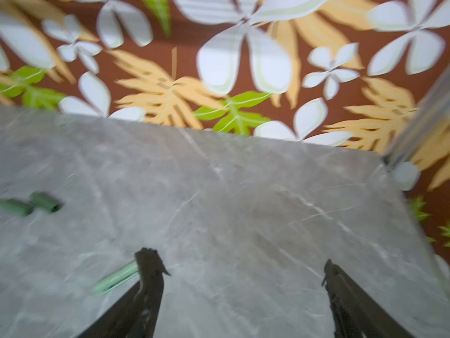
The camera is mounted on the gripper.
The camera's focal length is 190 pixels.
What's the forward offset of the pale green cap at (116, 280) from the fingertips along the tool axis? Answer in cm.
10.7 centimeters.
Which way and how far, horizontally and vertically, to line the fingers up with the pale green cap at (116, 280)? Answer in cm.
Left 17.0 centimeters, then down 15.7 centimeters.
